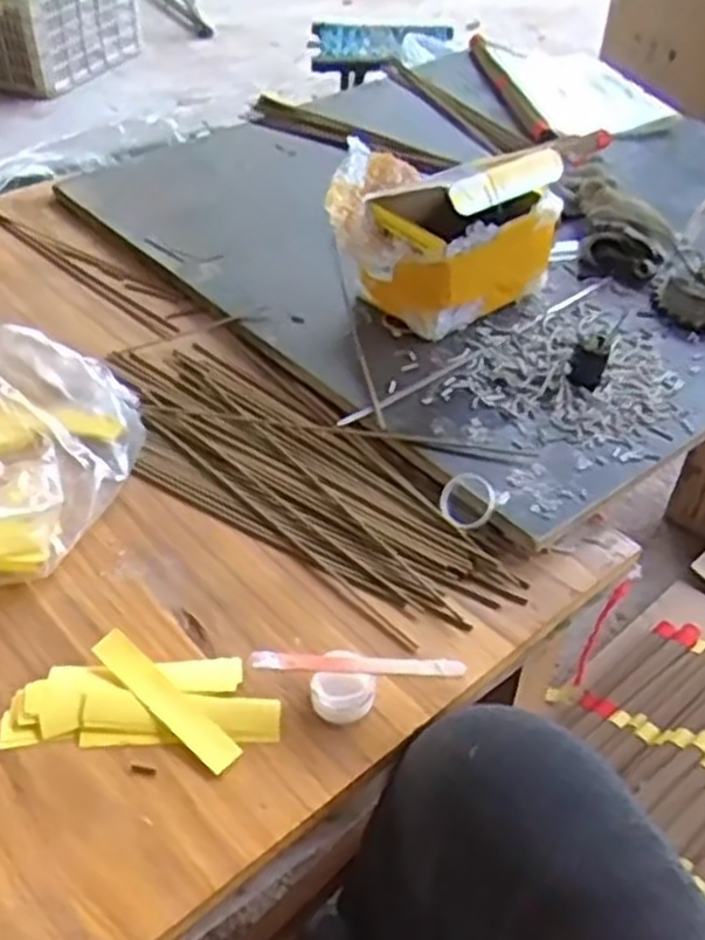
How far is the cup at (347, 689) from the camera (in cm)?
52.3
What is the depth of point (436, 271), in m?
0.734
